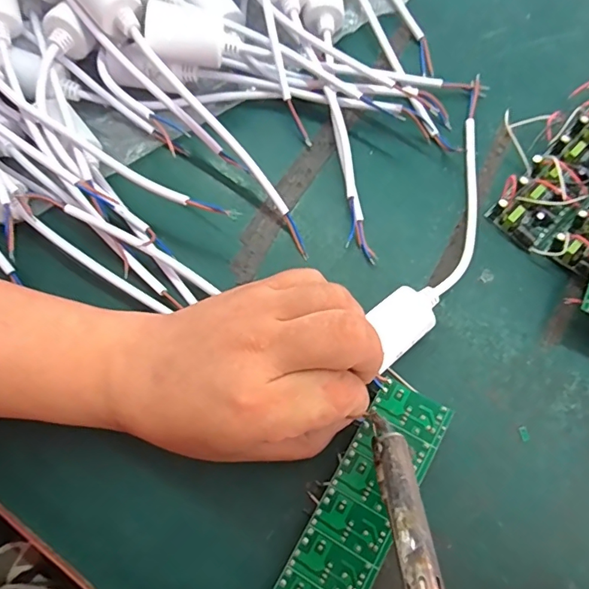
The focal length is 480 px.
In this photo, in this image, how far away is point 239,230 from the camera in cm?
29.5

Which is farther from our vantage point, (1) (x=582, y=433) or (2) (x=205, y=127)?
(2) (x=205, y=127)

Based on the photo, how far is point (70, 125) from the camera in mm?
292

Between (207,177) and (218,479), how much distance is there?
0.181 m

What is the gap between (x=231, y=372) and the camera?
19.4 centimetres

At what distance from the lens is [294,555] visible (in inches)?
8.86

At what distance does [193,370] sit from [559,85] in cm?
30.7

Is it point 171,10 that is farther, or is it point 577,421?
point 171,10

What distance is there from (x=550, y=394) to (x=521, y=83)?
0.212 meters

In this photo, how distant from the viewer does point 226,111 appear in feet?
1.061

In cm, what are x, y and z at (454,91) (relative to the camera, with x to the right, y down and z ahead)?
(10.7, -13.5, 31.2)

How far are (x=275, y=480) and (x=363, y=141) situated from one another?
8.40 inches

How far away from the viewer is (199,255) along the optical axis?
299 millimetres

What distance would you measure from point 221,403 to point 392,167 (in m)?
0.193

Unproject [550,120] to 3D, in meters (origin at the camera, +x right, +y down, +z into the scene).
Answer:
(0.161, -0.109, 0.288)

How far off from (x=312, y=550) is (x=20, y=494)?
6.13 inches

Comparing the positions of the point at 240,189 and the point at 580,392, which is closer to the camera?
the point at 580,392

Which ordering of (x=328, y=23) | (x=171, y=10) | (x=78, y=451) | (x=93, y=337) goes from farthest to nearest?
(x=328, y=23), (x=171, y=10), (x=78, y=451), (x=93, y=337)

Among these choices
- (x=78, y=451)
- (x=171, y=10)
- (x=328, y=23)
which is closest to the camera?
(x=78, y=451)

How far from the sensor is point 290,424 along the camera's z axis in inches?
7.58

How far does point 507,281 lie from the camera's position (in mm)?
273

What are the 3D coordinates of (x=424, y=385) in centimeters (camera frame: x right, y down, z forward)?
(7.2, 5.0, 25.5)

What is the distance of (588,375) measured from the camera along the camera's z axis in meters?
0.251
